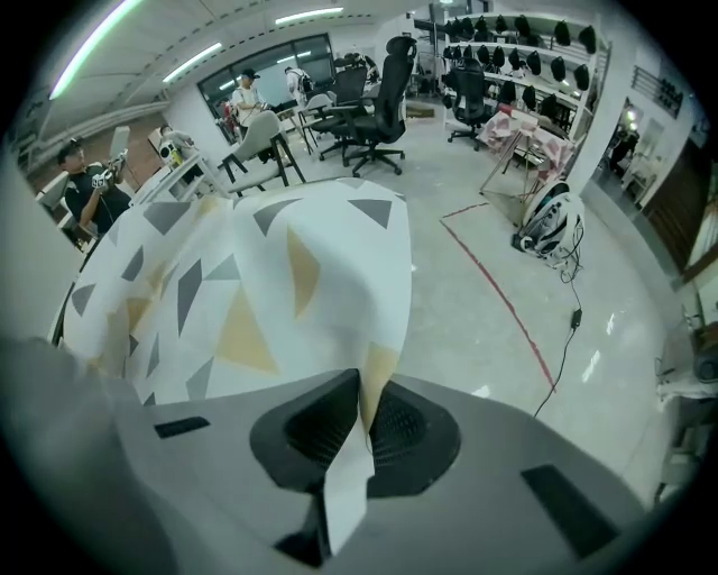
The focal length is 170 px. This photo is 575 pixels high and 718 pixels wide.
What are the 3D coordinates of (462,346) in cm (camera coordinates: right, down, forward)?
(47.5, 28.2, 67.2)

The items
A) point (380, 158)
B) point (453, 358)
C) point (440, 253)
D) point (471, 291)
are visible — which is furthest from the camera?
point (380, 158)

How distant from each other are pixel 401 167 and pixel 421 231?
0.927 meters

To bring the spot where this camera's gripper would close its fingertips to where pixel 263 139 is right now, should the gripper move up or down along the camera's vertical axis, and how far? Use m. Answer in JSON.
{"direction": "up", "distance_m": 1.131}

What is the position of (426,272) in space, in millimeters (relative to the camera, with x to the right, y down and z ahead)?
(373, -65, 879)

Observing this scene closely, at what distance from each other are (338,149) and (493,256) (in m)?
2.296

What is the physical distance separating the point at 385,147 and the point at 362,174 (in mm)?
777

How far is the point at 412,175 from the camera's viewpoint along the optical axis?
1.361 m

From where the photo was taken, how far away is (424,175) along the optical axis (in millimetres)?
1341

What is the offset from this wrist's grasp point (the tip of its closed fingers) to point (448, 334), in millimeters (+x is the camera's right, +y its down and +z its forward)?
(423, 176, 605)

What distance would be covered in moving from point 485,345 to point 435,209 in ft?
3.061

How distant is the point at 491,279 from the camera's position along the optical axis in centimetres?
78.9

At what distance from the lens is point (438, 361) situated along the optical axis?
66.6 cm

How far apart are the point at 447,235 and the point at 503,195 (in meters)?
0.818

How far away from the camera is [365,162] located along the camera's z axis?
4.567 ft

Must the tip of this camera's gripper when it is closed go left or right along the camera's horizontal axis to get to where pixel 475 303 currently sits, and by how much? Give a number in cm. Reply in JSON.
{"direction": "right", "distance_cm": 59.4}

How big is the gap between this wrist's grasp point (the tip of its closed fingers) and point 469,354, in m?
0.788

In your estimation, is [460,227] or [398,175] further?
[398,175]

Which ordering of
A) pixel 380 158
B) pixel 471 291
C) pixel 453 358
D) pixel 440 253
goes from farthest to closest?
pixel 380 158 > pixel 440 253 > pixel 471 291 > pixel 453 358

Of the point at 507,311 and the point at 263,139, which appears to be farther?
the point at 263,139

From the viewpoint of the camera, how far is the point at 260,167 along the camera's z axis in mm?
1013

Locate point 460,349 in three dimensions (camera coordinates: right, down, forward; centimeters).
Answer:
(46.1, 29.5, 66.8)

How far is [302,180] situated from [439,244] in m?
1.108

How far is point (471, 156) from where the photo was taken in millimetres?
1473

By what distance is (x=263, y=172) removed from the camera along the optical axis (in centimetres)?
92.3

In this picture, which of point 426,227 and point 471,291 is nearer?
point 471,291

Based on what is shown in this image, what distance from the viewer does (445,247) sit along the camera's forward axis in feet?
3.065
